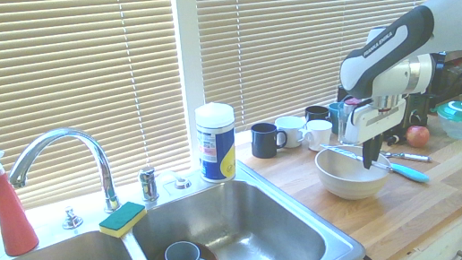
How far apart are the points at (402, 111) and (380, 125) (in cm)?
9.3
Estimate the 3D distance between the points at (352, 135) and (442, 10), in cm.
35.6
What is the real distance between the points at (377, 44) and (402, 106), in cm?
33.5
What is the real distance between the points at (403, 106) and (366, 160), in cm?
16.1
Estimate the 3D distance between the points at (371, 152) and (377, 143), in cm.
3.1
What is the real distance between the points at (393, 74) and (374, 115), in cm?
16.3
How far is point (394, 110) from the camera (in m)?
0.879
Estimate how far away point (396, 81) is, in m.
0.684
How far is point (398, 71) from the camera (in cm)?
68.0
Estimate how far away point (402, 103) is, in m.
0.879
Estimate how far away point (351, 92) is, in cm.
70.6
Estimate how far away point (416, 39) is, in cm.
53.4
